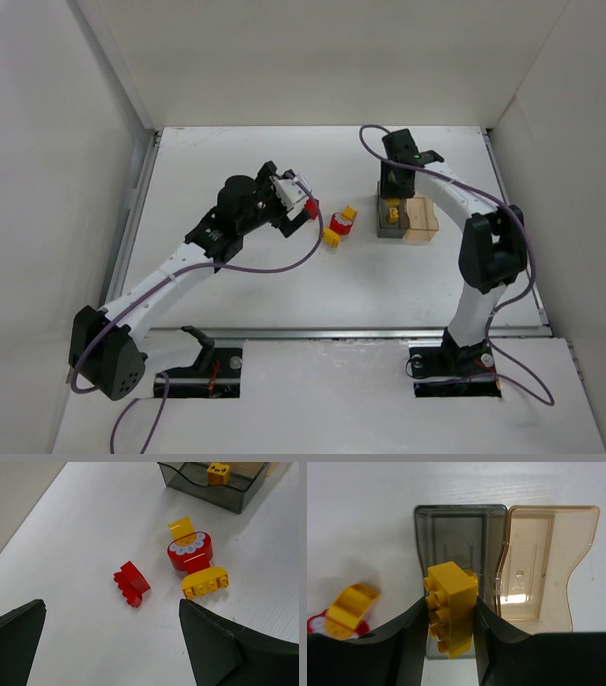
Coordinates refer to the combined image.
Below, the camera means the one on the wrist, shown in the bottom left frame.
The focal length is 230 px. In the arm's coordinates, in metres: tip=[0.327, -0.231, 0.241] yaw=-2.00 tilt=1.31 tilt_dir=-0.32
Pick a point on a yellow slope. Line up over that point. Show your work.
Yellow slope: pixel (182, 527)
Going straight down, the gripper lands at: (171, 643)
Gap right in the picture ≈ 0.043 m
Gap up in the picture ≈ 0.159 m
Picture right, in the arm's axes = (cos(yaw), sin(yaw)) = (cos(-2.00), sin(-2.00)) = (-0.416, -0.909)
Picture up, in the arm's axes = (-sin(yaw), cos(yaw)) = (0.909, -0.416)
Move = gap right * picture right + gap up * picture up = 0.043 * (-0.416, -0.909) + 0.159 * (0.909, -0.416) = (0.127, -0.105) m
New position = tip + move = (0.327, -0.231) + (0.127, -0.105) = (0.454, -0.336) m
Length of the move = sqrt(0.127^2 + (-0.105)^2) = 0.165 m
Lined up before moving (within 0.02 m)? 0.165 >= 0.02, so no
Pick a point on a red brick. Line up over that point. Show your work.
Red brick: pixel (132, 583)
Going straight down, the gripper lands at: (171, 643)
Gap right in the picture ≈ -0.040 m
Gap up in the picture ≈ 0.083 m
Picture right, in the arm's axes = (cos(yaw), sin(yaw)) = (cos(-2.00), sin(-2.00)) = (-0.416, -0.909)
Picture up, in the arm's axes = (-sin(yaw), cos(yaw)) = (0.909, -0.416)
Move = gap right * picture right + gap up * picture up = -0.040 * (-0.416, -0.909) + 0.083 * (0.909, -0.416) = (0.092, 0.002) m
New position = tip + move = (0.327, -0.231) + (0.092, 0.002) = (0.419, -0.229) m
Length of the move = sqrt(0.092^2 + 0.002^2) = 0.092 m
Lined up before moving (within 0.02 m)? 0.092 >= 0.02, so no
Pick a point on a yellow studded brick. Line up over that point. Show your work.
Yellow studded brick: pixel (205, 582)
Going straight down, the gripper lands at: (171, 643)
Gap right in the picture ≈ 0.061 m
Gap up in the picture ≈ 0.070 m
Picture right, in the arm's axes = (cos(yaw), sin(yaw)) = (cos(-2.00), sin(-2.00)) = (-0.416, -0.909)
Picture up, in the arm's axes = (-sin(yaw), cos(yaw)) = (0.909, -0.416)
Move = gap right * picture right + gap up * picture up = 0.061 * (-0.416, -0.909) + 0.070 * (0.909, -0.416) = (0.038, -0.085) m
New position = tip + move = (0.327, -0.231) + (0.038, -0.085) = (0.365, -0.316) m
Length of the move = sqrt(0.038^2 + (-0.085)^2) = 0.093 m
Lined up before moving (within 0.02 m)? 0.093 >= 0.02, so no
